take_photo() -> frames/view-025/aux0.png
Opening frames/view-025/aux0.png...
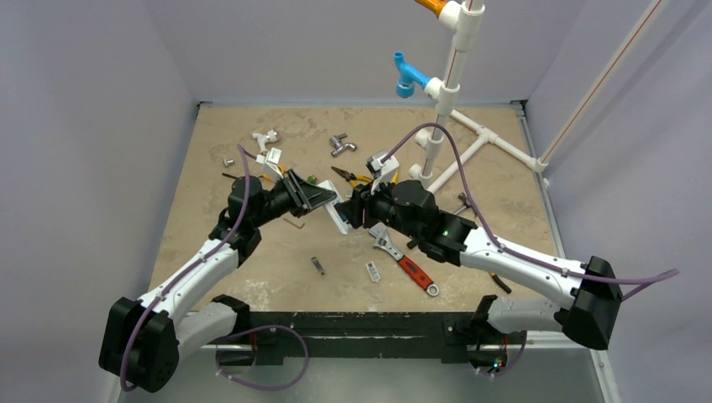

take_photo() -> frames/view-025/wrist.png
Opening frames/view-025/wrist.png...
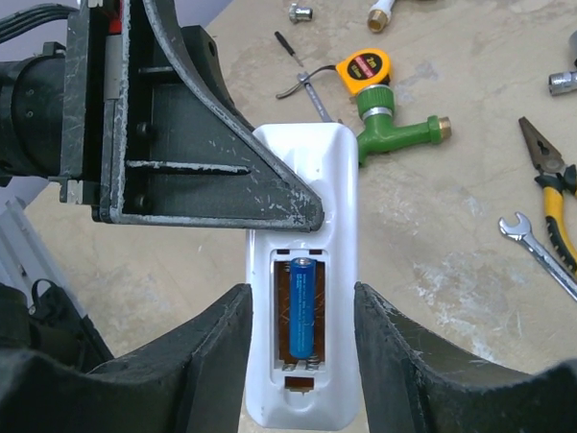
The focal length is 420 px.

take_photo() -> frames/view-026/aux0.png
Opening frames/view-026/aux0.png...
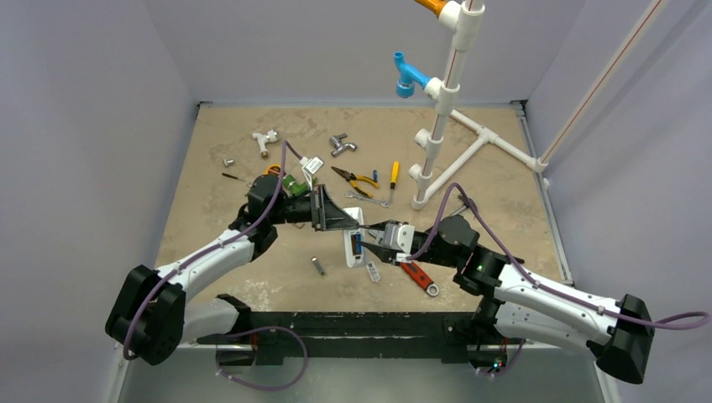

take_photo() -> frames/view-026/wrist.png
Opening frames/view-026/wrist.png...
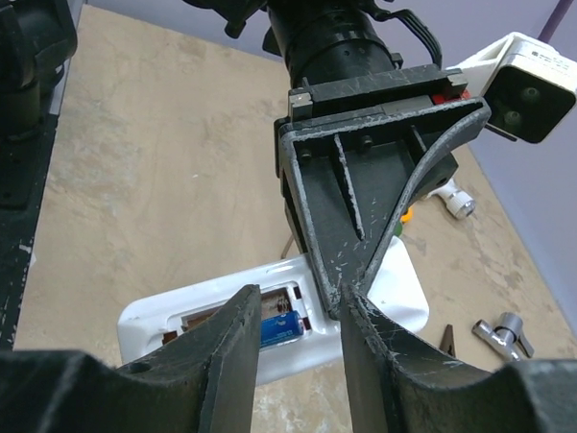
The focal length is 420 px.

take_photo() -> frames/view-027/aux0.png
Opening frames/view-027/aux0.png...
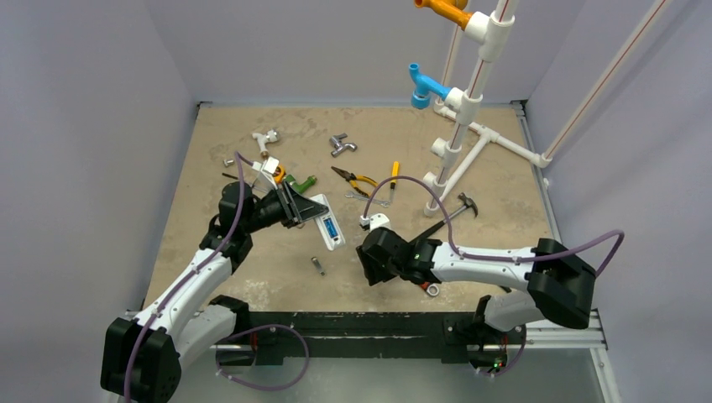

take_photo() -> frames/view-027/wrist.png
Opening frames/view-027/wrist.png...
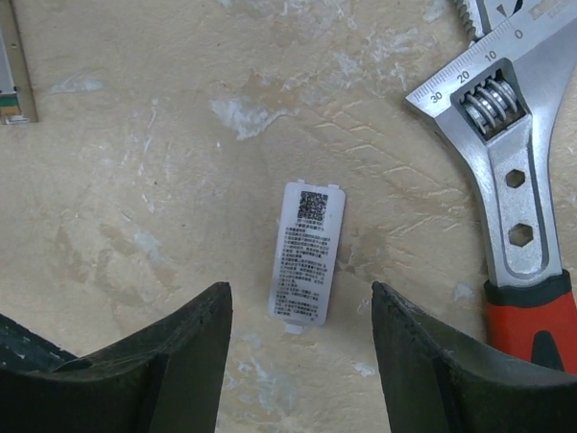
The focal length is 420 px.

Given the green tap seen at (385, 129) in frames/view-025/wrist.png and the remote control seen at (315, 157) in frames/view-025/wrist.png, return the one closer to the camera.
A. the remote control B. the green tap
A
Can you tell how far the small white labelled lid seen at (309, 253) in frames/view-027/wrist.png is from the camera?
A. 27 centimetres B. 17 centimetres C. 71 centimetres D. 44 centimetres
B
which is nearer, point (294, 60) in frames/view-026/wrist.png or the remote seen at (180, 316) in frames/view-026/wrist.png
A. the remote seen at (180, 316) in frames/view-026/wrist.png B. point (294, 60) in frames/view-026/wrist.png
A
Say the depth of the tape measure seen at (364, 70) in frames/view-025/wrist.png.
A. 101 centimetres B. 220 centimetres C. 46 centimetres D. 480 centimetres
C
